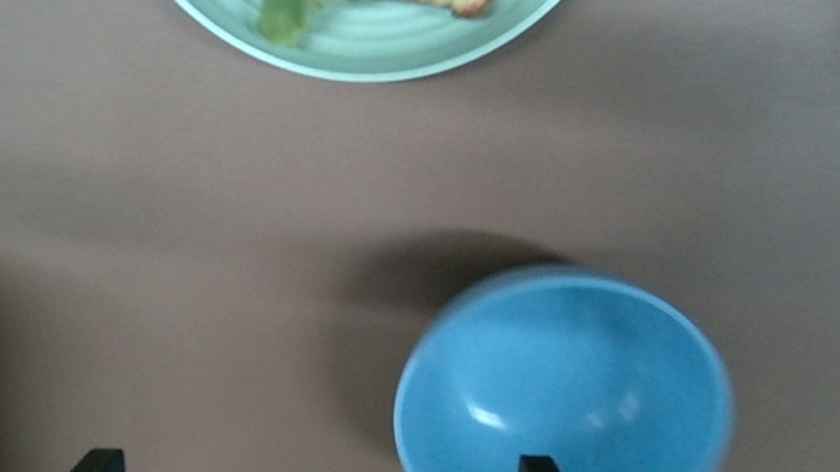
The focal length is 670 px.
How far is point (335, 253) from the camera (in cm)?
31.3
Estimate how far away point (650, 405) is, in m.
0.31
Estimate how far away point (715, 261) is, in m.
0.30
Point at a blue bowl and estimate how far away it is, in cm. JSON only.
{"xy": [559, 361], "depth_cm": 32.3}
